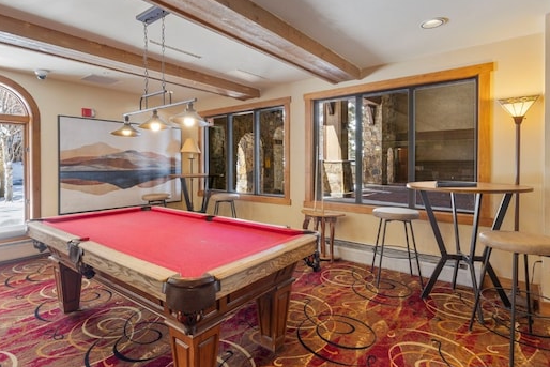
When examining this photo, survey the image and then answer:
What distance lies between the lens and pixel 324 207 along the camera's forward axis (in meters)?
4.74

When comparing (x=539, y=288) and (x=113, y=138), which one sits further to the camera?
(x=113, y=138)

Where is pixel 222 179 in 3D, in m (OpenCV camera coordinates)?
(-1.13, -0.10, 6.25)

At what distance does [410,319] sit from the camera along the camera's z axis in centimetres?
280

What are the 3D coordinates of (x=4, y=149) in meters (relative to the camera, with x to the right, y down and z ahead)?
(-4.00, -0.51, 4.14)

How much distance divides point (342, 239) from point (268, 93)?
2.74 metres

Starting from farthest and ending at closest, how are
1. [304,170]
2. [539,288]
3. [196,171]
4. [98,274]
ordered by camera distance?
[196,171] > [304,170] > [539,288] > [98,274]

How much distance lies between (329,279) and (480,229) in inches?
72.0

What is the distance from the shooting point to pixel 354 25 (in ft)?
9.52

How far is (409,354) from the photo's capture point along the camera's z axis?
2294 mm

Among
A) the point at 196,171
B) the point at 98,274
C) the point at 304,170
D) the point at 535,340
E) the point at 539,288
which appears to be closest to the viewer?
the point at 98,274

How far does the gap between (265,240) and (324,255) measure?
2.34 m

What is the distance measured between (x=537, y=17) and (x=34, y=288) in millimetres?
5748

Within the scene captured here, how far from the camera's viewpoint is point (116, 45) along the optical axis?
318 cm

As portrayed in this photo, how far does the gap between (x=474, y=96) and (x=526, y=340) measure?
2604 millimetres

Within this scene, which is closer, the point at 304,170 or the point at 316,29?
the point at 316,29

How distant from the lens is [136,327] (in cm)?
252

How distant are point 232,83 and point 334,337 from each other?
3861 mm

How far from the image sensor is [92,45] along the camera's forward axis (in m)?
3.04

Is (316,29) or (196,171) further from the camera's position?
(196,171)

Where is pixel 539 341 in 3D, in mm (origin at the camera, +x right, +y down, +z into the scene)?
(2015, 1206, 2532)

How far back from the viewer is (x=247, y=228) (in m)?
2.62

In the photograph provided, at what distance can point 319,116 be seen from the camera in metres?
4.86
